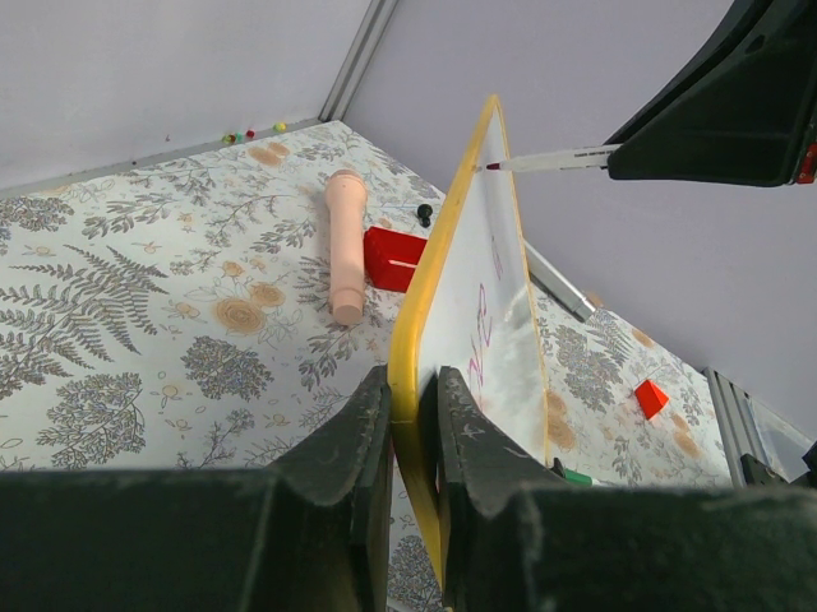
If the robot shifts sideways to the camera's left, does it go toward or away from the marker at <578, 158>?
away from
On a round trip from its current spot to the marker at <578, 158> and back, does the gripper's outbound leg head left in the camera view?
no
